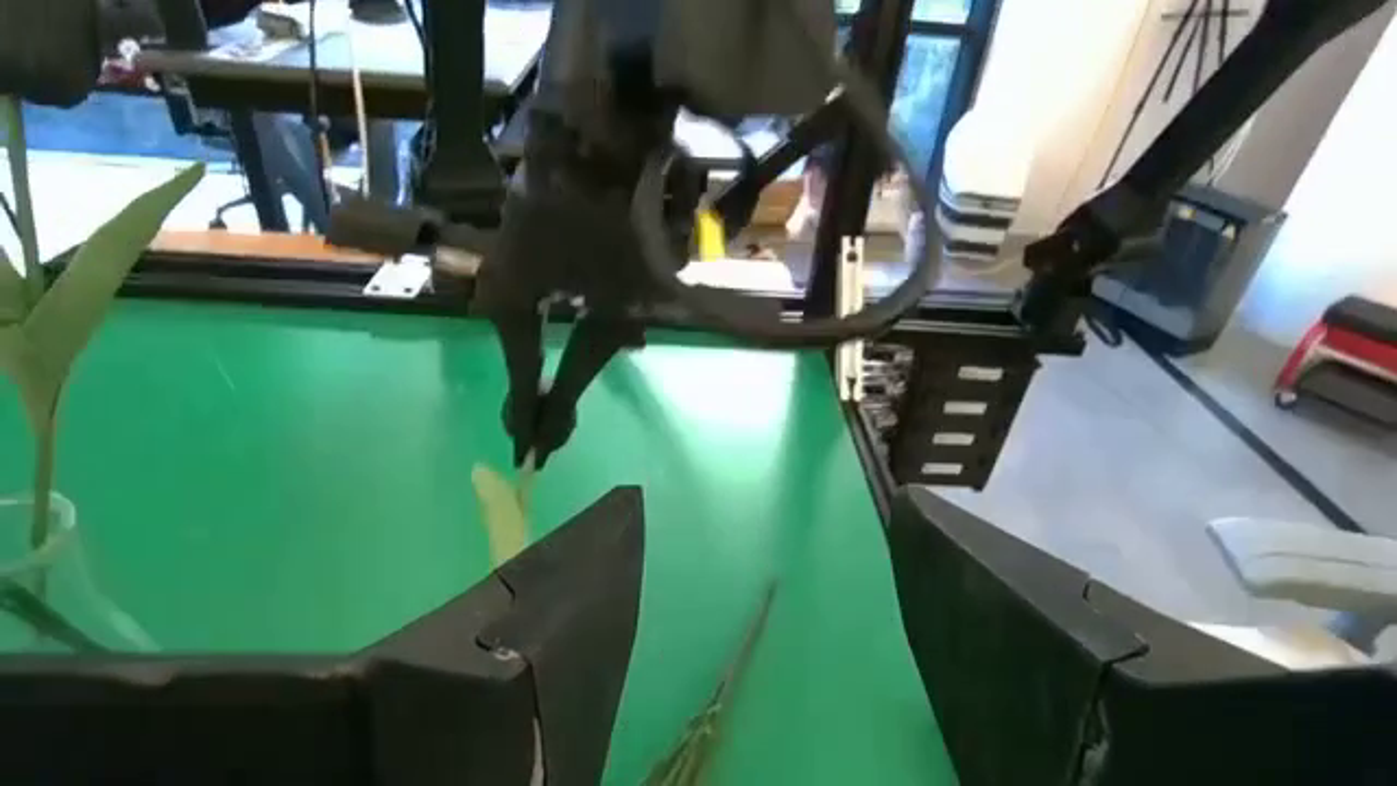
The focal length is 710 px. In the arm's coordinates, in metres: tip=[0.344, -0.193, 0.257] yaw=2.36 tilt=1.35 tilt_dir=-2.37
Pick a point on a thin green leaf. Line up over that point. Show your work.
Thin green leaf: at (66, 317)
Spot straight below the gripper: below the picture
Error right in the picture ≈ -0.220 m
Error up in the picture ≈ 0.128 m
Picture right, in the arm's axes = (cos(yaw), sin(yaw)) = (cos(2.36), sin(2.36)) = (-0.710, 0.704)
Picture up, in the arm's axes = (-sin(yaw), cos(yaw)) = (-0.704, -0.710)
Move = error right · picture right + error up · picture up = -0.220 · (-0.710, 0.704) + 0.128 · (-0.704, -0.710) = (0.066, -0.246) m
Target = tip + move = (0.344, -0.193) + (0.066, -0.246) = (0.410, -0.439) m
Length of the move = √(0.066² + (-0.246)²) = 0.255 m
Lined up already (within 0.02 m)? 0.255 ≥ 0.02, so no
